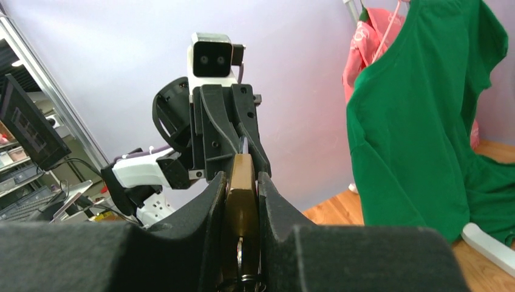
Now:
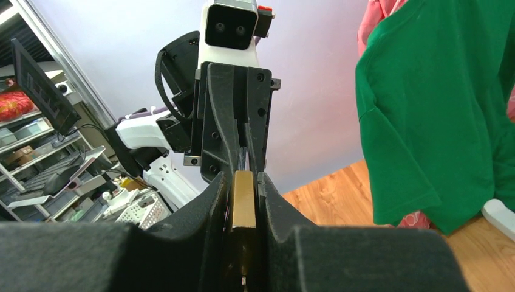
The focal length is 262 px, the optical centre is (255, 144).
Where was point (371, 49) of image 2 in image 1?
[359, 91]
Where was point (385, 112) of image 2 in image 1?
[373, 145]
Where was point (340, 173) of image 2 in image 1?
[327, 203]
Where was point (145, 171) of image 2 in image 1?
[139, 209]
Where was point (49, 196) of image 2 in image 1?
hidden
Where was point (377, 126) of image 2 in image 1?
[367, 158]
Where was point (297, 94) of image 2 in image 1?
[285, 129]
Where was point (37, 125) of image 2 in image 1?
[0, 159]
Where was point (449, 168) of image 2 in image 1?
[430, 195]
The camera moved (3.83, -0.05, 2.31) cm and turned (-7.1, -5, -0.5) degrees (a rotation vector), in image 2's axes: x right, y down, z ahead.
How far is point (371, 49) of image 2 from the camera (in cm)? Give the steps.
In image 1: (359, 91)
Lens distortion: small
With the camera's turn undone = (359, 91) rotated by (7.1, 5, 0.5) degrees = (391, 54)
Shift in x = 391 - 371 = 20 px
Pixels from centre = 391 - 255 = 136 px
Depth = (focal length * move right - pixels from centre * move ahead) / shift = (262 * 3.83 - 136 * 2.31) / 20 = (1003.46 - 314.16) / 20 = 689.3 / 20 = 34.5 cm
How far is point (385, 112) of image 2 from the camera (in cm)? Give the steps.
In image 1: (373, 145)
Lens distortion: small
With the camera's turn undone = (373, 145) rotated by (7.1, 5, 0.5) degrees = (403, 113)
Shift in x = 403 - 385 = 18 px
Pixels from centre = 403 - 255 = 148 px
Depth = (focal length * move right - pixels from centre * move ahead) / shift = (262 * 3.83 - 148 * 2.31) / 18 = (1003.46 - 341.88) / 18 = 661.58 / 18 = 36.8 cm
